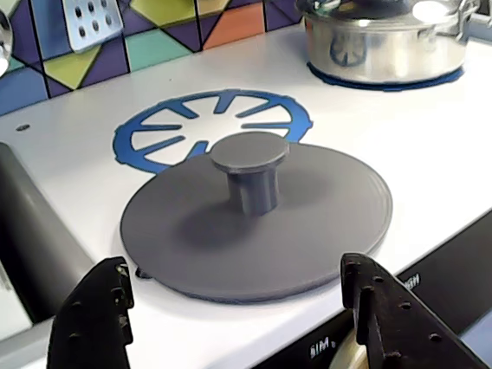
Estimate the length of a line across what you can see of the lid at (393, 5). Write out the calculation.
True span ≈ 8.7 cm
Opposite edges: (300, 9), (460, 3)
Span in pixels = √((460 − 300)² + (9 − 3)²) = 160 px
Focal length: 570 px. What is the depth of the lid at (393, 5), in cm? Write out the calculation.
Depth = focal length × true span / span in pixels = 570 × 8.7 / 160 = 31.0 cm
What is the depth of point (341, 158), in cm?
21.6
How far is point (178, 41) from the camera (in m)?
0.370
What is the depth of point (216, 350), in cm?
14.1
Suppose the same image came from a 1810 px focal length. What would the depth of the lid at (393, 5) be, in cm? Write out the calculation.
Depth = focal length × true span / span in pixels = 1810 × 8.7 / 160 = 98.4 cm
